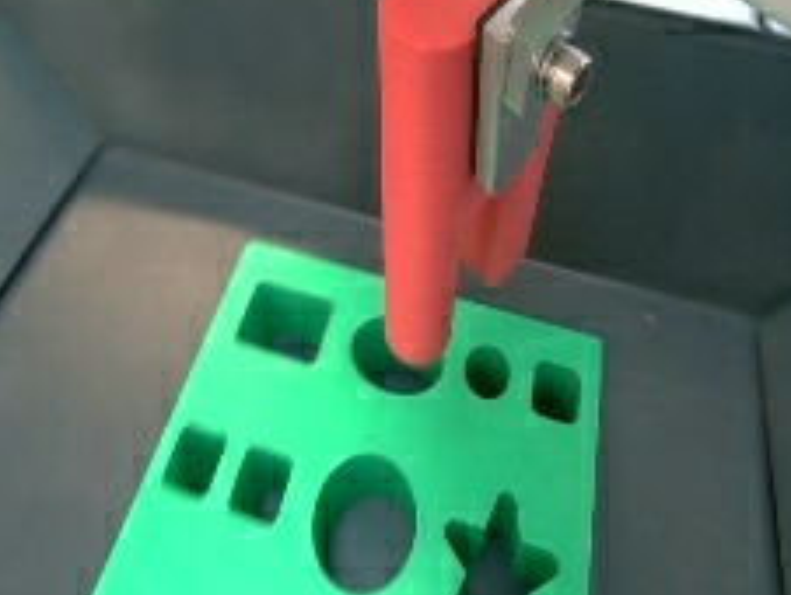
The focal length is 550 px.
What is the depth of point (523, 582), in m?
0.299
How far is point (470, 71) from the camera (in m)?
0.115
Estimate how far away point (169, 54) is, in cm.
40.2
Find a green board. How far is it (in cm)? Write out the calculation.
Position in the image: (292, 442)
Edges: (156, 461), (593, 485)
Apparent span = sqrt((593 - 156)^2 + (485 - 461)^2) = 438 px
True span: about 22.9 cm
Depth = focal length * true span / apparent span = 550 * 22.9 / 438 = 28.8 cm
